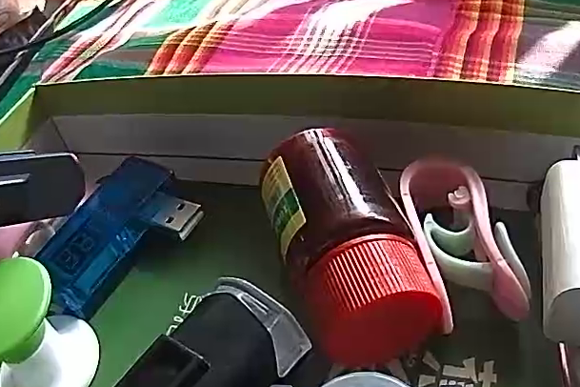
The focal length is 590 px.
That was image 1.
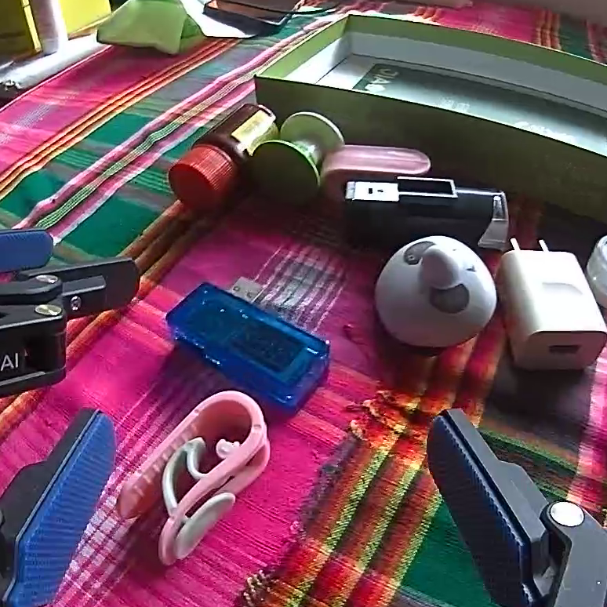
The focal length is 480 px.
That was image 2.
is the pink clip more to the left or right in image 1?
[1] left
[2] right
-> [2] right
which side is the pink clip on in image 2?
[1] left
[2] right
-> [1] left
